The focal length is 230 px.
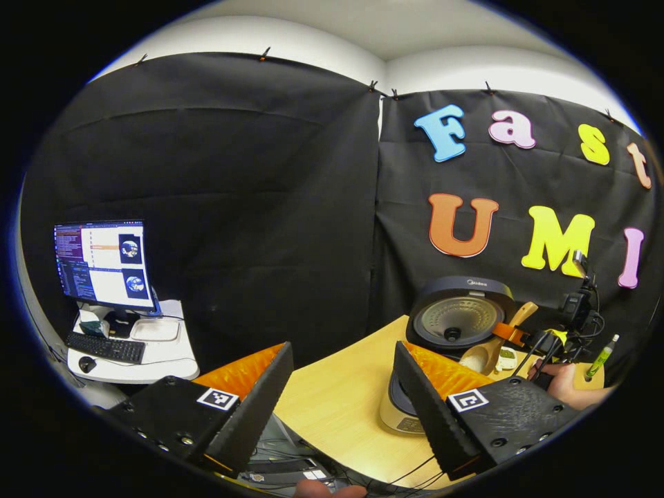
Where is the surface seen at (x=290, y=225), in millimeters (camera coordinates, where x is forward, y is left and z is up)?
(881, 168, 109)

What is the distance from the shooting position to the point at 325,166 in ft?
2.964

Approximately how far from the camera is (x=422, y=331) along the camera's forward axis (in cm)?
43.6

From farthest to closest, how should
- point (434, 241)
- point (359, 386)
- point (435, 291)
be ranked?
point (434, 241) → point (359, 386) → point (435, 291)

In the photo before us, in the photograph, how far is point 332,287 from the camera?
1.031 meters

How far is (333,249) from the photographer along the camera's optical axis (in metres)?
1.001

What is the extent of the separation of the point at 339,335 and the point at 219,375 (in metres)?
1.116

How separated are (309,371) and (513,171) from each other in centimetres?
113.3

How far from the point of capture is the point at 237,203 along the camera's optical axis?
0.754 m

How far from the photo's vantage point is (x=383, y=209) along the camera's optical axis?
3.501ft

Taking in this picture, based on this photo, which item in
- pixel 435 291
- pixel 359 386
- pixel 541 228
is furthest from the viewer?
pixel 541 228

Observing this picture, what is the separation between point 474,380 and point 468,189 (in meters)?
0.973

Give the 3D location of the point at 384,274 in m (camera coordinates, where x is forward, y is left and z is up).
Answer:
(1.108, -0.272, -0.148)

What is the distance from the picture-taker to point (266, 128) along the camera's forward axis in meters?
0.732

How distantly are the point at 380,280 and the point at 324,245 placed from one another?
1.264 ft

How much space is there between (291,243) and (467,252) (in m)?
0.757

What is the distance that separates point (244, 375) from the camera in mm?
94

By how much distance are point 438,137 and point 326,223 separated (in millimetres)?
725

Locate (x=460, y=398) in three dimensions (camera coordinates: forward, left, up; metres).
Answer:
(0.059, -0.050, -0.070)

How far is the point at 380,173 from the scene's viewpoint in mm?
1060

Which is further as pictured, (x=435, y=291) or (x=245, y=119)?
(x=245, y=119)

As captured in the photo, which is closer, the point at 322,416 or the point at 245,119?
the point at 322,416
